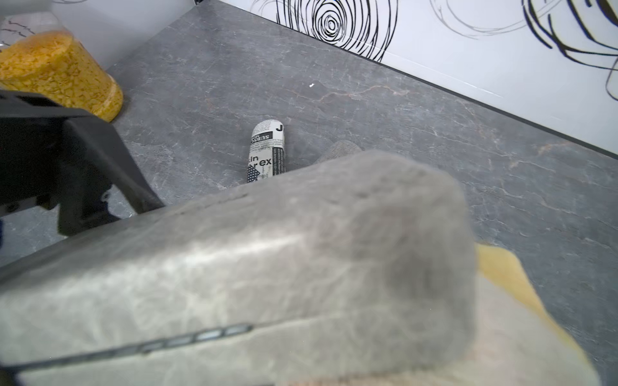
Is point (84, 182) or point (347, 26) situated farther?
point (347, 26)

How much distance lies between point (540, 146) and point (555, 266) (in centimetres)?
21.2

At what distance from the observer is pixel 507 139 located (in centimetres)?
40.7

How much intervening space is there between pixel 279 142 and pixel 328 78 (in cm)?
21.7

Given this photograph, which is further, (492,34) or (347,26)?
(347,26)

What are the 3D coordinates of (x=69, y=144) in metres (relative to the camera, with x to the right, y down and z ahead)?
(-0.118, -0.022, 0.109)

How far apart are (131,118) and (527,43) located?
0.749m

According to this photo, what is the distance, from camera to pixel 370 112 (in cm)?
43.9

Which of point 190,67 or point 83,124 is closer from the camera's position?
point 83,124

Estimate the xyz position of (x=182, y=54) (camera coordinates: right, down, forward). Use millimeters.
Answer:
(-291, -310, 522)

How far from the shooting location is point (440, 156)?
0.394 meters

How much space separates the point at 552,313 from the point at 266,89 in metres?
0.578

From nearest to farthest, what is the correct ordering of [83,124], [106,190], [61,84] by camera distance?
[83,124]
[106,190]
[61,84]

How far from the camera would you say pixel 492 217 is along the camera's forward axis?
1.133ft

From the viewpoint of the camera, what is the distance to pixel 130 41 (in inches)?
21.84

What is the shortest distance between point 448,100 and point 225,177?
1.548 ft

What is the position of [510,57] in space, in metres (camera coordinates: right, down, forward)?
(0.382, -0.232, 0.396)

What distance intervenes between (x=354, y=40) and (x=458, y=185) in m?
0.396

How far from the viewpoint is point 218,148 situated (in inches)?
16.03

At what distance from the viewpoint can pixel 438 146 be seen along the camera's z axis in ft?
1.321

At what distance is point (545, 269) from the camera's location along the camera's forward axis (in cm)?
31.2

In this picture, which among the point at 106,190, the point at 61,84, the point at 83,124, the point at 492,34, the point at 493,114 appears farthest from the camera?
the point at 493,114

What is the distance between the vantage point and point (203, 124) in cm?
43.1
